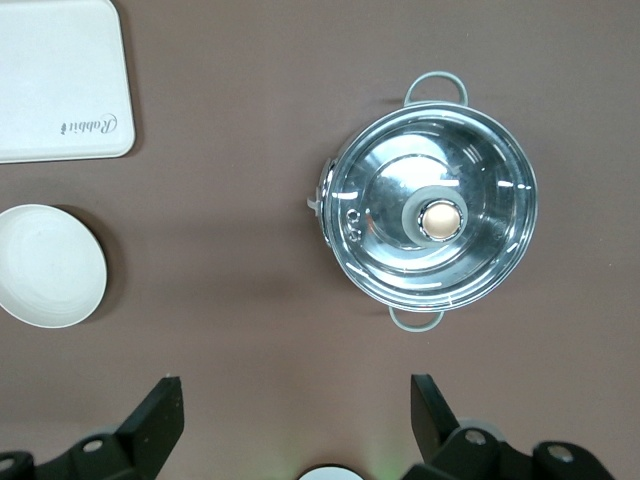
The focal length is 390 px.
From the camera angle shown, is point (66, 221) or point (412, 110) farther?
point (66, 221)

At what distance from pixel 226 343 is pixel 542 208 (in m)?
0.527

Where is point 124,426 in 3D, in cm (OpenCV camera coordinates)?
(-5.9, 5.5, 11.5)

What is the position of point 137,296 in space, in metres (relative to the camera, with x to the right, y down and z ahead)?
(-0.297, 0.088, 0.618)

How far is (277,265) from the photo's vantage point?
597 millimetres

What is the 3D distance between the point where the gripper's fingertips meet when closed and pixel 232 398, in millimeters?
542

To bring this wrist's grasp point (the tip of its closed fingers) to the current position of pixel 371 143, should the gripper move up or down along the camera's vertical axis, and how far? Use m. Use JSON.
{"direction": "up", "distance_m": 0.172}

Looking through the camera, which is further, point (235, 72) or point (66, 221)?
point (66, 221)

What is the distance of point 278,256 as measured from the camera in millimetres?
594

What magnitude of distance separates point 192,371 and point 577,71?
0.729m

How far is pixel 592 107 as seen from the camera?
0.531m

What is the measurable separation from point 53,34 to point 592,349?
0.926m

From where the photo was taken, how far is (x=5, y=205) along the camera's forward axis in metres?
0.597

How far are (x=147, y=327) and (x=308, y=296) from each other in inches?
10.64

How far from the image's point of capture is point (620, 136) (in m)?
0.537

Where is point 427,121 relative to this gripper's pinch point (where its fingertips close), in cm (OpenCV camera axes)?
(13.2, -19.9, 28.3)

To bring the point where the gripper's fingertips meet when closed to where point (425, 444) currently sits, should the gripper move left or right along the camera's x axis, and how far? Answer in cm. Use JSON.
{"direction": "right", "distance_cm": 4.5}

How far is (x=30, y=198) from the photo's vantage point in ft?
1.946

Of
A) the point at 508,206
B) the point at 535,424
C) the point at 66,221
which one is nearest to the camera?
the point at 508,206

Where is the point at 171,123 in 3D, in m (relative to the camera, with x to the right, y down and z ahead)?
(-0.220, -0.172, 0.561)

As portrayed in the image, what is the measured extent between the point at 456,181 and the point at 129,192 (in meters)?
0.480

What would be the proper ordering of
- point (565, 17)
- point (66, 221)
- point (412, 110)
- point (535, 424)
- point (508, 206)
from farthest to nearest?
point (535, 424) > point (66, 221) > point (565, 17) > point (508, 206) > point (412, 110)

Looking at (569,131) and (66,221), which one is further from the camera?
(66,221)

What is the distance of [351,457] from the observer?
0.659 m

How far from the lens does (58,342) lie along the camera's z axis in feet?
2.102

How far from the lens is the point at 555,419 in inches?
24.71

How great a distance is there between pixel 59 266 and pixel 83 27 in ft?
1.171
